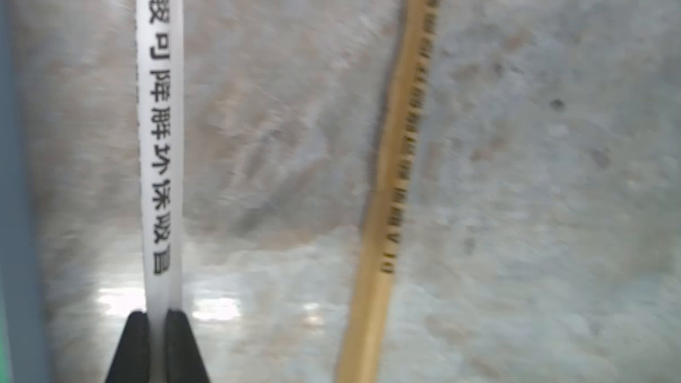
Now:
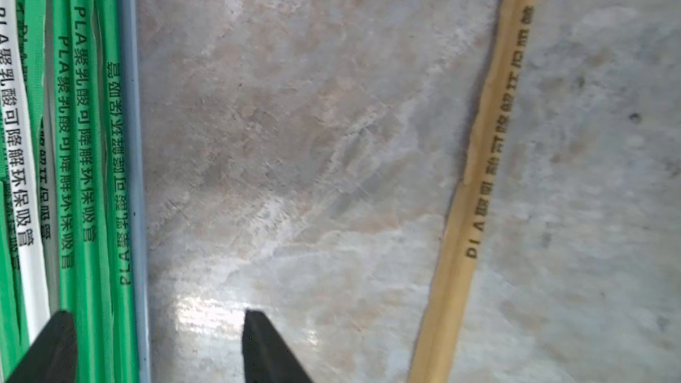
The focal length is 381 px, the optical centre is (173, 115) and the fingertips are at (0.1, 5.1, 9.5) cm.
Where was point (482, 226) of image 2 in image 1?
[398, 237]
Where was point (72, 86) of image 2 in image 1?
out of view
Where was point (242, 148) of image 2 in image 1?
[137, 165]
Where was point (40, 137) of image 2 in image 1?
out of view
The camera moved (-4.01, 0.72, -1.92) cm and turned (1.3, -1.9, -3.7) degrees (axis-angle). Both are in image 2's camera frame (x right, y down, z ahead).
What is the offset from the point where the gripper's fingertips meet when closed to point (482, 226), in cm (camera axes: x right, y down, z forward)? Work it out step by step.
In image 1: (398, 237)
Lens distortion: small
Without the rotation = (398, 237) rotated by (-1.3, 1.9, 3.7) degrees = (408, 264)
Parallax in x = 408 - 482 = -74 px
Pixels from centre = 408 - 173 = 235 px
Depth = (focal length * move right - pixels from centre * move ahead) / parallax = (381 * (-4.01) - 235 * (-1.92)) / (-74) = (-1527.81 - (-451.2)) / (-74) = -1076.61 / (-74) = 14.5 cm
Right of the camera: about 11.8 cm
Down from the camera: about 4.0 cm
From the fingertips = (right, down, depth) - fingertips = (11.8, 4.0, 14.5) - (0.1, 5.1, 9.5) = (11.7, -1.1, 5.0) cm
If I closed now, would that point be between the fingertips? no
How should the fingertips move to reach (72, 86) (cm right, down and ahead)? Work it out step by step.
In image 1: out of view, so can't triangulate
Depth: about 16.1 cm
Right of the camera = (x - centre x) * depth / focal length = (72 - 173) * 16.1 / 381 = -4.3 cm
Down from the camera = (y - centre y) * depth / focal length = (86 - 115) * 16.1 / 381 = -1.2 cm
From the fingertips = (right, down, depth) - fingertips = (-4.3, -1.2, 16.1) - (0.1, 5.1, 9.5) = (-4.4, -6.3, 6.6) cm
If I closed now, would that point be between the fingertips? no
